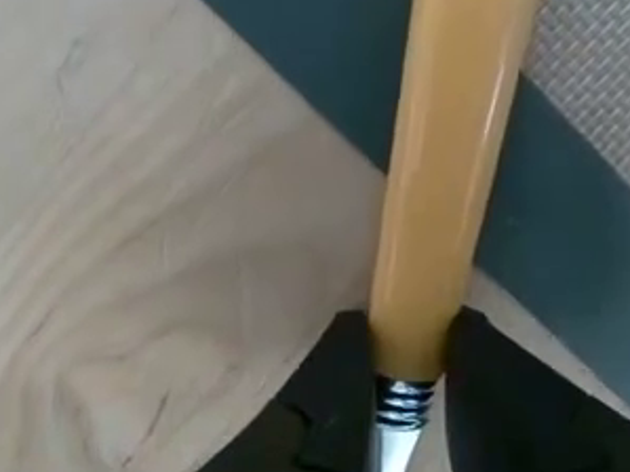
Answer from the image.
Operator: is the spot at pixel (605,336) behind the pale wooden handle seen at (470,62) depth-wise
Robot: Yes.
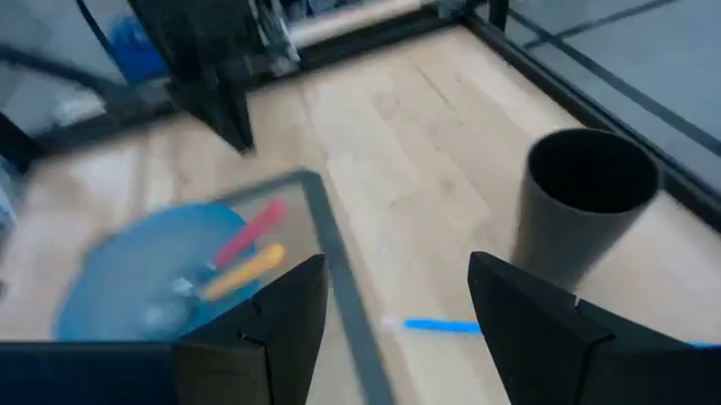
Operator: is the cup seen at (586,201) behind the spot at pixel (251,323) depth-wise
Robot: Yes.
